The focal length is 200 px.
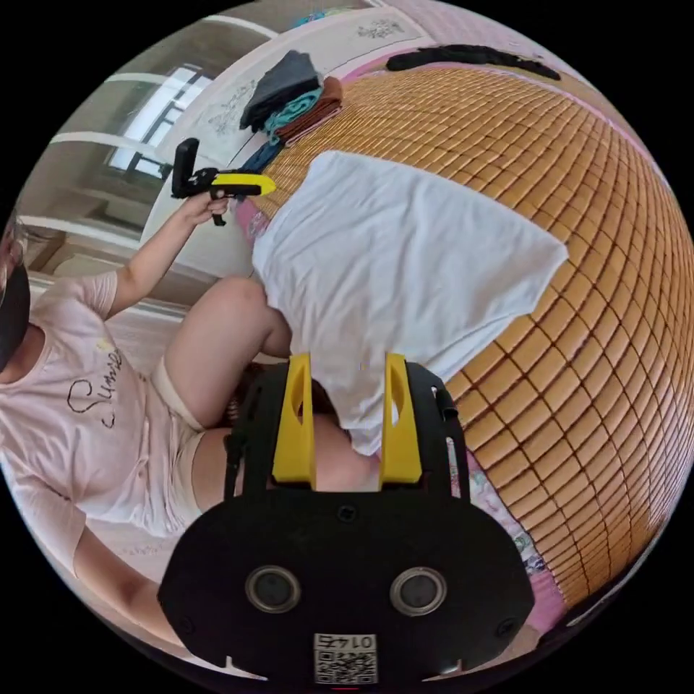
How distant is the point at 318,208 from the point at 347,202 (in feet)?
0.20

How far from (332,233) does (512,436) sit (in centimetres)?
31.7

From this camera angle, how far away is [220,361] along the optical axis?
335mm

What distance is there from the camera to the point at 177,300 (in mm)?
1173

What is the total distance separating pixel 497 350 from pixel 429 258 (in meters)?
0.11

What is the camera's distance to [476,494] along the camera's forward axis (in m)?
0.14

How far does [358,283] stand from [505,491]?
10.20 inches

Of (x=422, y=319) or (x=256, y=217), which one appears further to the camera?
(x=256, y=217)

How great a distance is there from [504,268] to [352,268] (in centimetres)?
16.6

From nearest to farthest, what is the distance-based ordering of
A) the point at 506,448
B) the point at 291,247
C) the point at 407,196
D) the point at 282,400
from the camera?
the point at 282,400
the point at 506,448
the point at 407,196
the point at 291,247

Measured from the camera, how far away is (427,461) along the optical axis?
61 millimetres

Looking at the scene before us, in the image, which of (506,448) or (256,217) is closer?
(506,448)

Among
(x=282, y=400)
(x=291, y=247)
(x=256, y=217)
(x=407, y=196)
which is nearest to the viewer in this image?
(x=282, y=400)

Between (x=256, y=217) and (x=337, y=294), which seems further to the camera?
(x=256, y=217)

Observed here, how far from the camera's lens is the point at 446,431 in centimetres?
7.1

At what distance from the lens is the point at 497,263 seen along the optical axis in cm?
14.2

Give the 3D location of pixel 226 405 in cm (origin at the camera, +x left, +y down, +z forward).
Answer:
(26.4, 10.9, 38.3)

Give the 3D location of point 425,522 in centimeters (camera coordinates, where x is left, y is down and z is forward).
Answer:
(-2.0, 4.4, 4.0)

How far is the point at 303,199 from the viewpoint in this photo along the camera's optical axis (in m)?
0.31

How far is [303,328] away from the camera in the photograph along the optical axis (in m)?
0.28

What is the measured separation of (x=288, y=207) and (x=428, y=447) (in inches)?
17.32

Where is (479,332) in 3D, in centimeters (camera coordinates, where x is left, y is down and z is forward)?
(-10.9, -1.8, 14.7)

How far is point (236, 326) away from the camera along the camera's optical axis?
0.34m
